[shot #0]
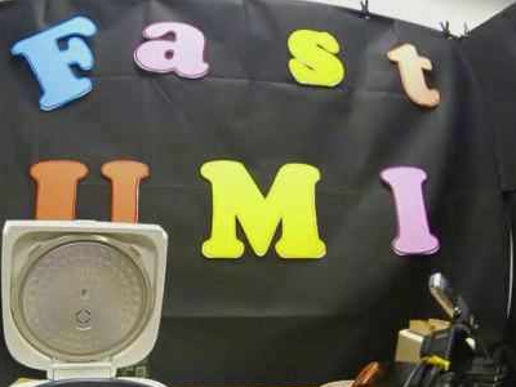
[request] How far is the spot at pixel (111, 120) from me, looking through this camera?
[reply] ~108 cm
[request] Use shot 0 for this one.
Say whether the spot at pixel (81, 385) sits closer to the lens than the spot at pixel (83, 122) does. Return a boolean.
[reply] true
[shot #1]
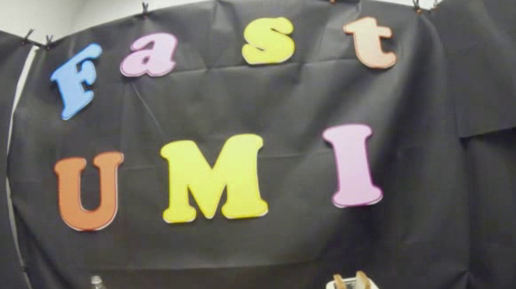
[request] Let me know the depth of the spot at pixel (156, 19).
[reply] ~107 cm
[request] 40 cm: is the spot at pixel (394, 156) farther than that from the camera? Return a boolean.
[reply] true
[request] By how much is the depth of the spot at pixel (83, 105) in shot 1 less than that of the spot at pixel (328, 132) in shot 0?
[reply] 27 cm
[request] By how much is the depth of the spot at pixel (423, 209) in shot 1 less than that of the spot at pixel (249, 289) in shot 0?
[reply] 23 cm
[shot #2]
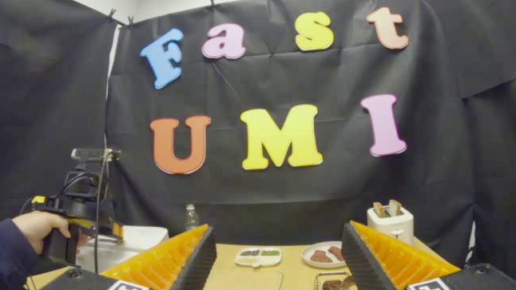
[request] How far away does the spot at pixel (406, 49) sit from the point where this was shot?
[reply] ~101 cm
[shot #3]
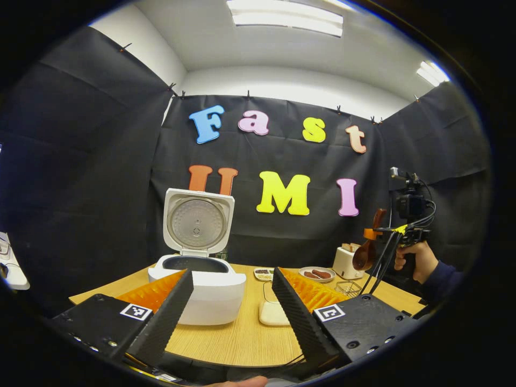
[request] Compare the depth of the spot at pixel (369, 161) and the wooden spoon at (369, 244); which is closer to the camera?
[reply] the wooden spoon at (369, 244)
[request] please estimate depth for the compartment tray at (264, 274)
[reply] ~75 cm
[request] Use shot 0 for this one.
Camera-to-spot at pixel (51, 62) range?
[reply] ~106 cm
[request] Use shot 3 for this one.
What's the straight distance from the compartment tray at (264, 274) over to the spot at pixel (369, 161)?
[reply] ~119 cm
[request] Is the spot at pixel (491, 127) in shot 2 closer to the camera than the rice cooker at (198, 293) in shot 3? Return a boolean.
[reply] false
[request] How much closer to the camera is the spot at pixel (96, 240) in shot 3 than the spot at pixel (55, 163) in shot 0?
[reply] 46 cm
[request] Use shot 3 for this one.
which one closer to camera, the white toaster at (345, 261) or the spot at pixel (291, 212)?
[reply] the white toaster at (345, 261)
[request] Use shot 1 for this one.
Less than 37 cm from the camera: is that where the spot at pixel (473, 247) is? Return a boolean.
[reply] false
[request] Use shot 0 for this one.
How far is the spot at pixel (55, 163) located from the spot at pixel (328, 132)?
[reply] ~80 cm
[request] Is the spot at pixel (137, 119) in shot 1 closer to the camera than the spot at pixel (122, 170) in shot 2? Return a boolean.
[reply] true
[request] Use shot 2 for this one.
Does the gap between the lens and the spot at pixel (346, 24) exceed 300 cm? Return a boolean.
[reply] false
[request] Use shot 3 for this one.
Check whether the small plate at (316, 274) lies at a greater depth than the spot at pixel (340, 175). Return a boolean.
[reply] false
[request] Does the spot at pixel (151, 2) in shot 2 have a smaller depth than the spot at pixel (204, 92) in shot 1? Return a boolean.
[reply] false
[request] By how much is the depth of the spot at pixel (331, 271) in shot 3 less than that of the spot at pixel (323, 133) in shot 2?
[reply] 30 cm
